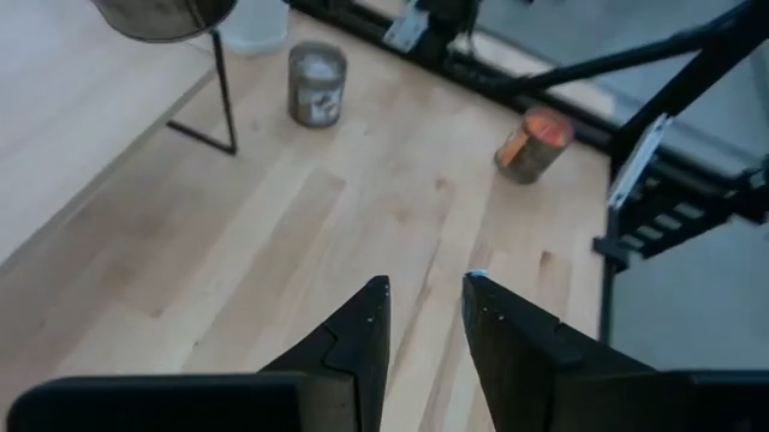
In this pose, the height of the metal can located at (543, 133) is 8.8 centimetres.
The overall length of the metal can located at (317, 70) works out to 10.8 centimetres.
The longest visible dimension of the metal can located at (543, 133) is 10.9 centimetres.
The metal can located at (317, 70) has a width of 6.9 centimetres.
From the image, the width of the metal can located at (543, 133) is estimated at 6.4 centimetres.
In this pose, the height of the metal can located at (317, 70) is 8.7 centimetres.
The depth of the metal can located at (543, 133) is 52.6 centimetres.
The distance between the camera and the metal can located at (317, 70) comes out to 48.5 centimetres.
